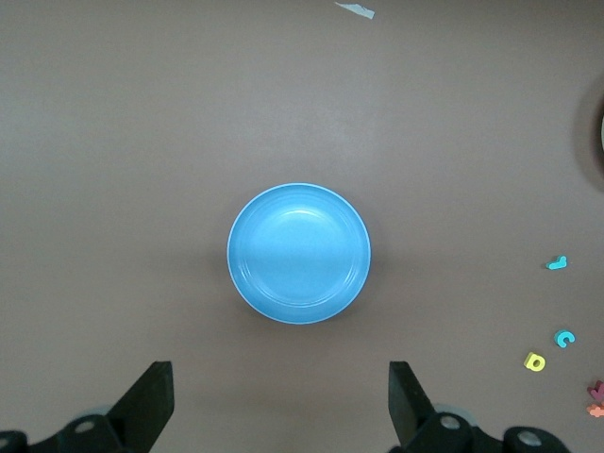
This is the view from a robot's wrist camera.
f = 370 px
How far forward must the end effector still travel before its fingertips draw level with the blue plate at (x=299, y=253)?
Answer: Around 35.9 centimetres to go.
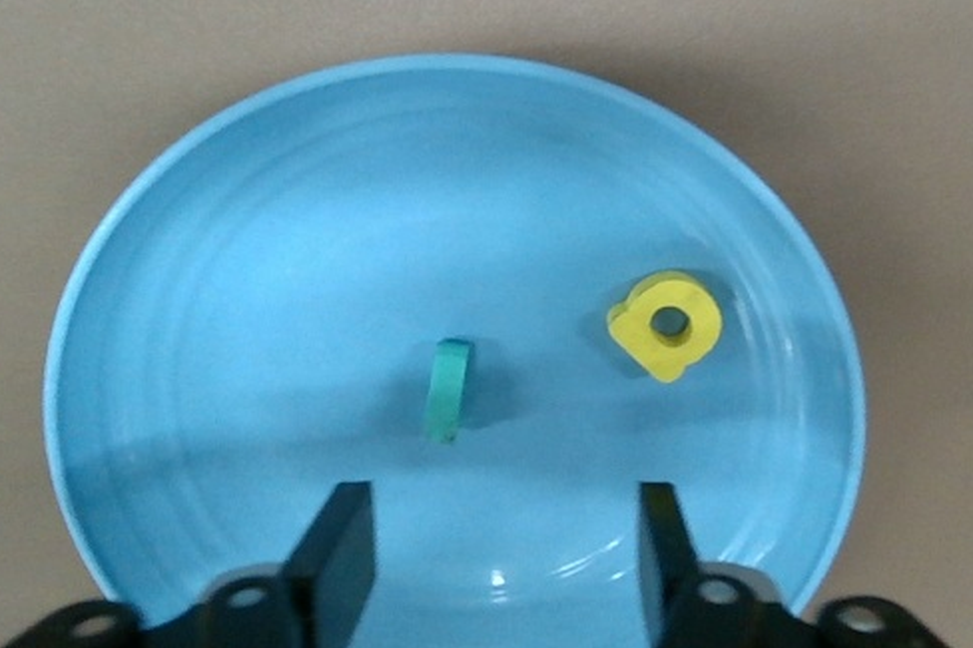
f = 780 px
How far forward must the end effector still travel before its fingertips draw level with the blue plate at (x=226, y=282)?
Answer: Around 3.1 centimetres to go.
